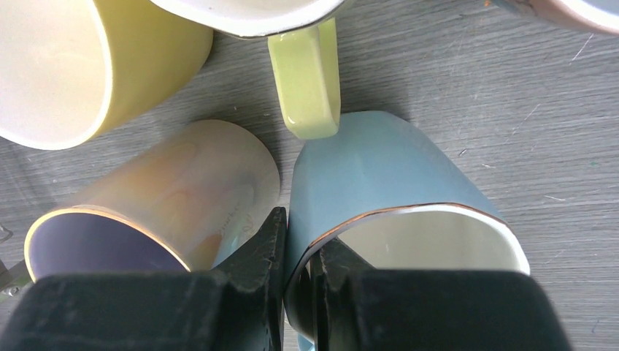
1. To slide the peach mug at pixel [182, 183] away from the centre of the photo, which side of it should I push, left or right? Answer in JSON.
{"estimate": "right"}
2. A curtain drawn across the picture starting from the right side would cover which first, the light blue mug at pixel [387, 176] or the peach mug at pixel [182, 183]? Answer in JSON.
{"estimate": "the light blue mug"}
